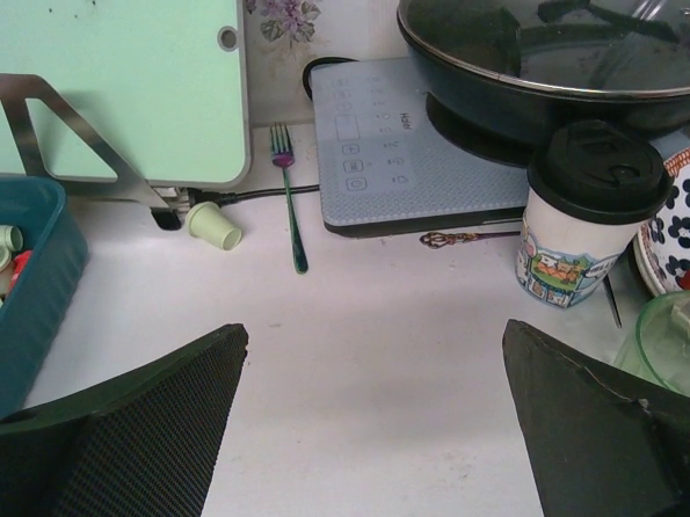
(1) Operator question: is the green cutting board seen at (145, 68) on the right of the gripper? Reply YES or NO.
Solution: NO
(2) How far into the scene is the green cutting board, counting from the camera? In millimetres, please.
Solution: 370mm
